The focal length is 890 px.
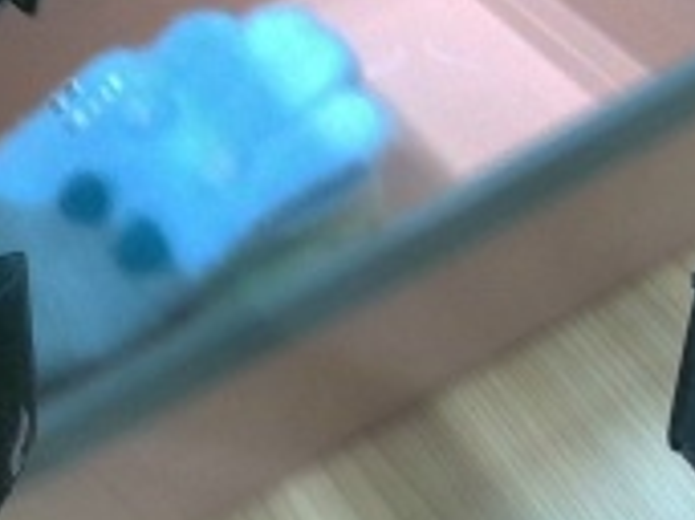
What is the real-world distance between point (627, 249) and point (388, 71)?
0.384 feet

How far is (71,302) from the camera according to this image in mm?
192

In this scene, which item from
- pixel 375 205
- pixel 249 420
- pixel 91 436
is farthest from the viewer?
pixel 375 205

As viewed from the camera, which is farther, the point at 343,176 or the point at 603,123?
the point at 343,176

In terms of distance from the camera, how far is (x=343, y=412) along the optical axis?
0.704 feet

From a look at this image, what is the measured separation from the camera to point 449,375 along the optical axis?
9.14 inches

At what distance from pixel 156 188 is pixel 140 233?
0.012 metres

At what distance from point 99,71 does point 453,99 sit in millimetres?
122

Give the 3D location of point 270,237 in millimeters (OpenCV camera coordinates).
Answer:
(-18, -5, 200)

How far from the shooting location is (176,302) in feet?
0.637

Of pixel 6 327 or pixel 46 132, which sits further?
pixel 46 132

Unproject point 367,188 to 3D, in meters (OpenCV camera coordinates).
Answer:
(0.004, -0.017, 0.208)

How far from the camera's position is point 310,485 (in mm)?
229

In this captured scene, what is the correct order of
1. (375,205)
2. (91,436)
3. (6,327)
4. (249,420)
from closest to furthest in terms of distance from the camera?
1. (6,327)
2. (91,436)
3. (249,420)
4. (375,205)

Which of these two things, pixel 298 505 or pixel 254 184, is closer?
pixel 254 184

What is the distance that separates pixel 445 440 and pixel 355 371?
0.148ft

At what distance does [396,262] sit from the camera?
16.6cm

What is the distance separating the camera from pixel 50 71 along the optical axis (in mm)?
310

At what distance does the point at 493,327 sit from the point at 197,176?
8.2 cm

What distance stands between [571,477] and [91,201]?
0.135 m

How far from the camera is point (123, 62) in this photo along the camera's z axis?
0.750 feet

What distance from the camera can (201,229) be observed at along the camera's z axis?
197 millimetres

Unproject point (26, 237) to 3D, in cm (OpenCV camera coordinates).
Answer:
(-7.6, -0.5, 20.1)
